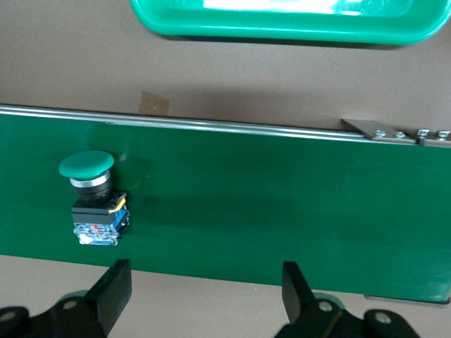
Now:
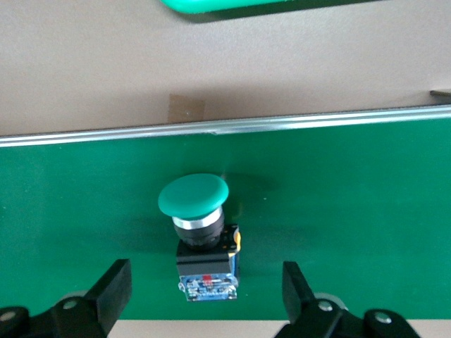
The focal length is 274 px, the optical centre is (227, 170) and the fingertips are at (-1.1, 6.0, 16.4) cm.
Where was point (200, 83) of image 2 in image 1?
[167, 86]
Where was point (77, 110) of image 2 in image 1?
[66, 91]
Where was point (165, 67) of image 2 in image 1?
[141, 70]
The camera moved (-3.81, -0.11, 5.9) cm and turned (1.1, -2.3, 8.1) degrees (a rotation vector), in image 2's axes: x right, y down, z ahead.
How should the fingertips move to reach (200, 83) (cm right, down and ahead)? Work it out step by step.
Match in image 1: (167, 86)
Lens distortion: small
Corrected for the turn = (167, 86) rotated by (-1.1, 2.3, -8.1) degrees = (168, 101)
Disparity in x = 168 − 200 = -32 px
Pixels from centre = 168 − 227 = -59 px
Depth = (focal length × move right − pixels from centre × move ahead) ÷ disparity = (274 × (-3.81) − (-59) × 5.9) ÷ (-32) = (-1043.94 − (-348.1)) ÷ (-32) = -695.84 ÷ (-32) = 21.7 cm
Right of the camera = (x − centre x) × depth ÷ focal length = (200 − 227) × 21.7 ÷ 274 = -2.1 cm
Down from the camera = (y − centre y) × depth ÷ focal length = (83 − 170) × 21.7 ÷ 274 = -6.9 cm
Offset = (right, down, depth) − fingertips = (-2.1, -6.9, 21.7) − (-1.1, 6.0, 16.4) = (-1.0, -12.9, 5.3) cm
Between the fingers? no
